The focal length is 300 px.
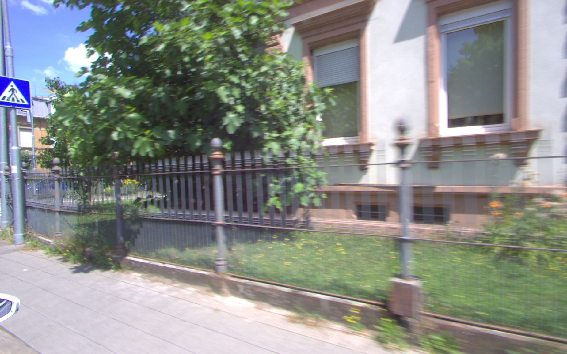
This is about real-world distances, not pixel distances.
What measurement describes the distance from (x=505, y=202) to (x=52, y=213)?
8.00m

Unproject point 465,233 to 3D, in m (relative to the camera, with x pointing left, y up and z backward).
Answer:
(-2.94, -0.89, -4.83)

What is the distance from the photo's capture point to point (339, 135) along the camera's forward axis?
6485mm

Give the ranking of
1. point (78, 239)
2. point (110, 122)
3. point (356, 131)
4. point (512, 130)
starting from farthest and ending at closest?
point (356, 131)
point (78, 239)
point (512, 130)
point (110, 122)

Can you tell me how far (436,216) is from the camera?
5.23 m

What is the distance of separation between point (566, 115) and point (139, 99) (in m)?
5.97

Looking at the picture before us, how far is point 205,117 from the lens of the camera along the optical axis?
4.51 meters

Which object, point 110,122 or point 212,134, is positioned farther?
point 212,134

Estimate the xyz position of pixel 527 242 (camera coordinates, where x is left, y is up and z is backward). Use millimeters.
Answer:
(-3105, -798, -3788)

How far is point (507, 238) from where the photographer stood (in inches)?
159

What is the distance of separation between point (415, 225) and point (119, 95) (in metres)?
4.92

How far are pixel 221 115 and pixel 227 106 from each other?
17 cm

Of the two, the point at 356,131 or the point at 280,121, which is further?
the point at 356,131

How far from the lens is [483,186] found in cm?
476

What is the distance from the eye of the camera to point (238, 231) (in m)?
6.23

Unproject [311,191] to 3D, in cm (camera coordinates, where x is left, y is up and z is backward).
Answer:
(-46, -23, -493)

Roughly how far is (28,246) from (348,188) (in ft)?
21.4

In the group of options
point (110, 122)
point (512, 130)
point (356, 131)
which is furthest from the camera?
point (356, 131)

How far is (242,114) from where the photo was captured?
15.8 feet

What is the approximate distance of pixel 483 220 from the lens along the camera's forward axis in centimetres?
478

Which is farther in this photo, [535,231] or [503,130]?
[503,130]

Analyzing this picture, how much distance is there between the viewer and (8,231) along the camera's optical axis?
7.35 meters

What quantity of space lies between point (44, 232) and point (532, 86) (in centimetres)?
917
